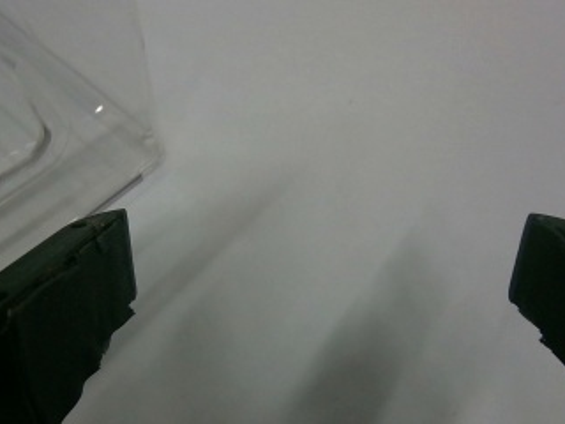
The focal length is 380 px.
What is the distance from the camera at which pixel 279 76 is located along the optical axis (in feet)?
0.568

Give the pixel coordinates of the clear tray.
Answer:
(18, 151)

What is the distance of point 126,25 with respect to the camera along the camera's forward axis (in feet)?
0.571

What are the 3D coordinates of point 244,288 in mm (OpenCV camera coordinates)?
(-12, 25, 125)

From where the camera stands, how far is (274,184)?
14.6cm

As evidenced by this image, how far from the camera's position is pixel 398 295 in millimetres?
133

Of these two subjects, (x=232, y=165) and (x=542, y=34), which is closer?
(x=232, y=165)

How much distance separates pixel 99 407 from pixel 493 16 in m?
0.271

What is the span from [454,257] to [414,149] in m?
0.050

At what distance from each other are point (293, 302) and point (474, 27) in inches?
7.61

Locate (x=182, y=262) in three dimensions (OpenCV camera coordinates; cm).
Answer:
(-3.3, 1.7, 12.6)

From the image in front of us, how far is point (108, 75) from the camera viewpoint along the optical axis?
0.520ft

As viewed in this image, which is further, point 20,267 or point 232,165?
point 232,165

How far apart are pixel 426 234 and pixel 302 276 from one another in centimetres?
5.3

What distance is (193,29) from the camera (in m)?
0.180

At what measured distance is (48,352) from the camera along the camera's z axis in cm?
6.1

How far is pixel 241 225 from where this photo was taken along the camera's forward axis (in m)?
0.136

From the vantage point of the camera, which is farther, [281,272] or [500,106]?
[500,106]
